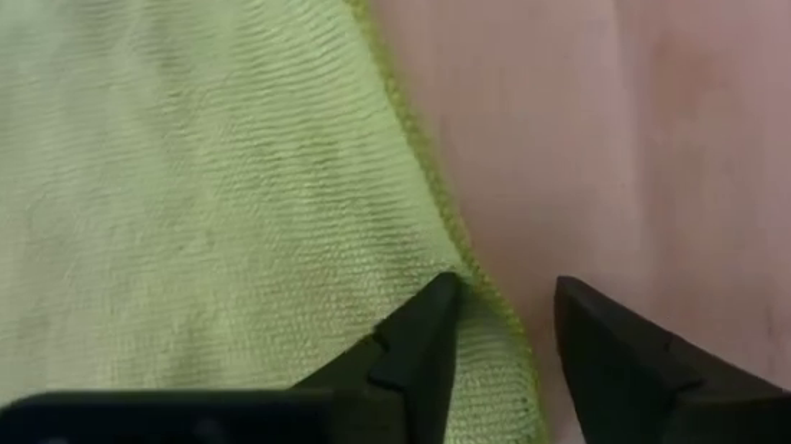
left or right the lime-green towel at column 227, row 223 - Left
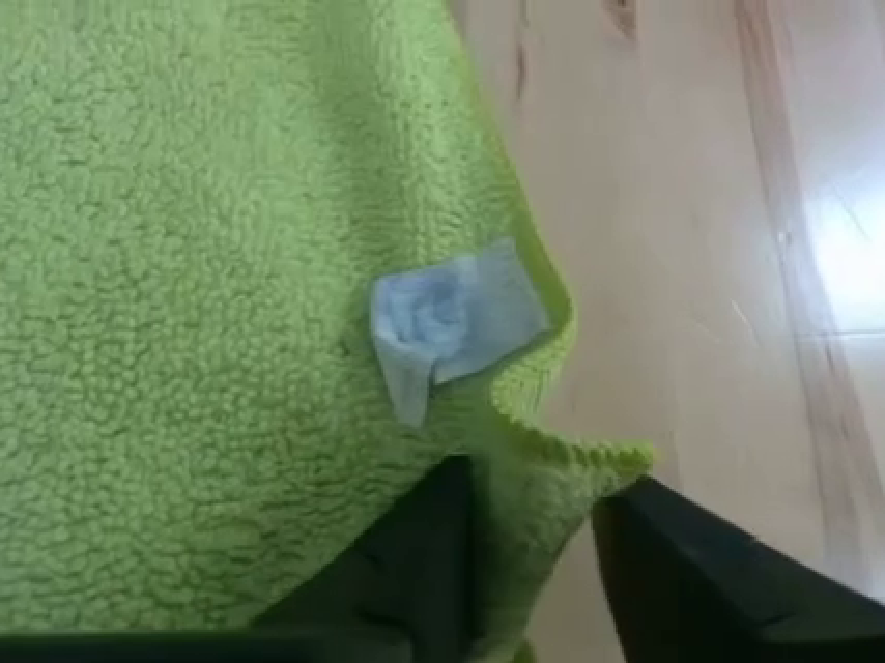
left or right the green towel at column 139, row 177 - Left
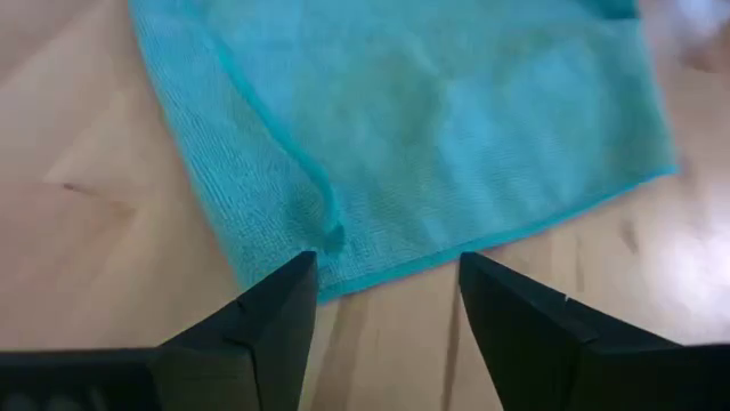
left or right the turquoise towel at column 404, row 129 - Right
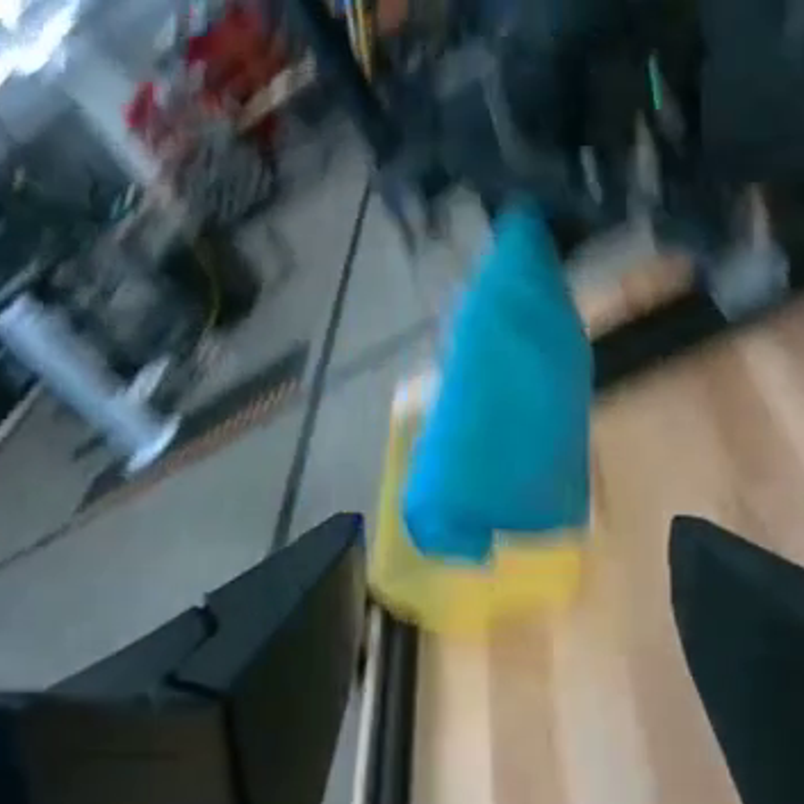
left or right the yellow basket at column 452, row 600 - Left
